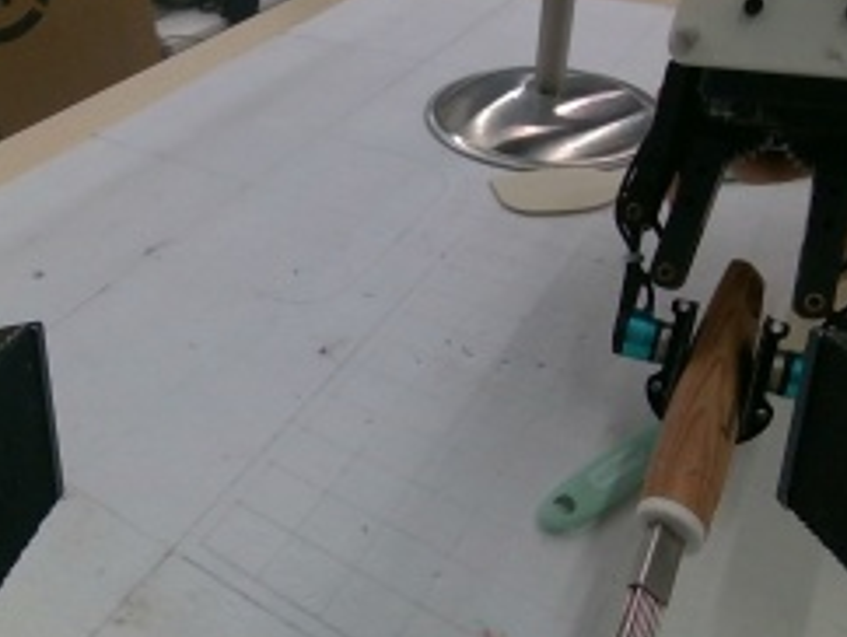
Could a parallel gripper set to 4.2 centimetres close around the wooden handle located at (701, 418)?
yes
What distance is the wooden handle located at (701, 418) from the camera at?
roughly 221 millimetres
